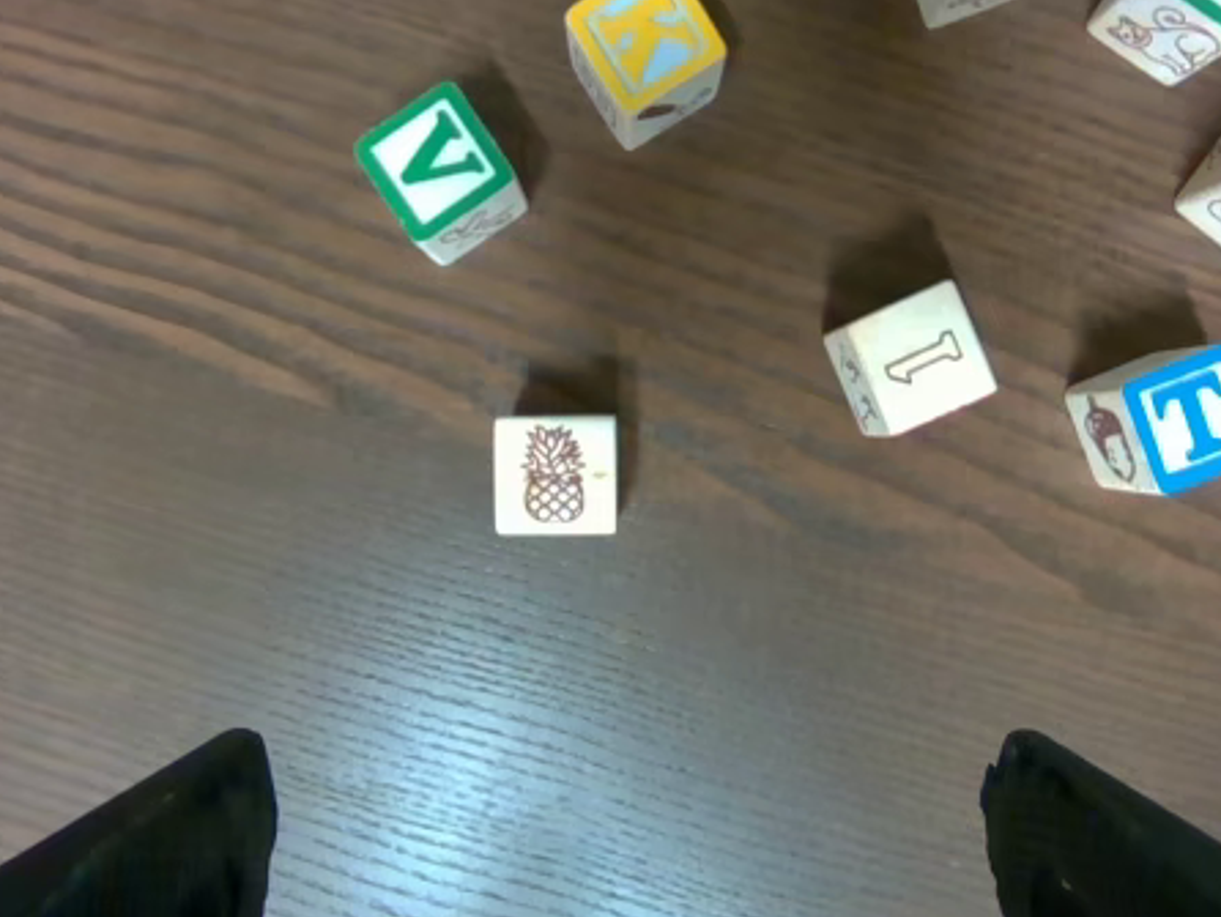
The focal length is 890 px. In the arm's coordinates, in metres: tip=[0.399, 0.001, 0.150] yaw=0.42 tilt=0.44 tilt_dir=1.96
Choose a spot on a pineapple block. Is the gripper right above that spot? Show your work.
Pineapple block: at (551, 447)
Going straight down, the gripper lands at: (609, 580)
Error right in the image ≈ -0.015 m
Error up in the image ≈ 0.037 m
Image right, in the arm's axes = (cos(yaw), sin(yaw)) = (cos(0.42), sin(0.42)) = (0.913, 0.408)
Image up, in the arm's axes = (-sin(yaw), cos(yaw)) = (-0.408, 0.913)
Move = error right * image right + error up * image up = -0.015 * (0.913, 0.408) + 0.037 * (-0.408, 0.913) = (-0.029, 0.028) m
Goal = tip + move = (0.399, 0.001) + (-0.029, 0.028) = (0.370, 0.029) m
Distance to move = sqrt((-0.029)^2 + 0.028^2) = 0.040 m
Lined up (within 0.02 m)? 0.040 >= 0.02, so no
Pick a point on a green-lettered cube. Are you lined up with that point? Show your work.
Green-lettered cube: at (431, 157)
Going straight down, the gripper lands at: (609, 580)
Error right in the image ≈ -0.045 m
Error up in the image ≈ 0.108 m
Image right, in the arm's axes = (cos(yaw), sin(yaw)) = (cos(0.42), sin(0.42)) = (0.913, 0.408)
Image up, in the arm's axes = (-sin(yaw), cos(yaw)) = (-0.408, 0.913)
Move = error right * image right + error up * image up = -0.045 * (0.913, 0.408) + 0.108 * (-0.408, 0.913) = (-0.085, 0.080) m
Goal = tip + move = (0.399, 0.001) + (-0.085, 0.080) = (0.314, 0.081) m
Distance to move = sqrt((-0.085)^2 + 0.080^2) = 0.117 m
Lined up (within 0.02 m)? 0.117 >= 0.02, so no
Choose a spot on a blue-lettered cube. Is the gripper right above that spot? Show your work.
Blue-lettered cube: at (1167, 414)
Going straight down, the gripper lands at: (609, 580)
Error right in the image ≈ 0.138 m
Error up in the image ≈ 0.047 m
Image right, in the arm's axes = (cos(yaw), sin(yaw)) = (cos(0.42), sin(0.42)) = (0.913, 0.408)
Image up, in the arm's axes = (-sin(yaw), cos(yaw)) = (-0.408, 0.913)
Move = error right * image right + error up * image up = 0.138 * (0.913, 0.408) + 0.047 * (-0.408, 0.913) = (0.107, 0.099) m
Goal = tip + move = (0.399, 0.001) + (0.107, 0.099) = (0.506, 0.100) m
Distance to move = sqrt(0.107^2 + 0.099^2) = 0.146 m
Lined up (within 0.02 m)? 0.146 >= 0.02, so no
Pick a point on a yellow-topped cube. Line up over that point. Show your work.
Yellow-topped cube: at (644, 36)
Going straight down, the gripper lands at: (609, 580)
Error right in the image ≈ 0.007 m
Error up in the image ≈ 0.137 m
Image right, in the arm's axes = (cos(yaw), sin(yaw)) = (cos(0.42), sin(0.42)) = (0.913, 0.408)
Image up, in the arm's axes = (-sin(yaw), cos(yaw)) = (-0.408, 0.913)
Move = error right * image right + error up * image up = 0.007 * (0.913, 0.408) + 0.137 * (-0.408, 0.913) = (-0.050, 0.128) m
Goal = tip + move = (0.399, 0.001) + (-0.050, 0.128) = (0.349, 0.129) m
Distance to move = sqrt((-0.050)^2 + 0.128^2) = 0.137 m
Lined up already (within 0.02 m)? 0.137 >= 0.02, so no
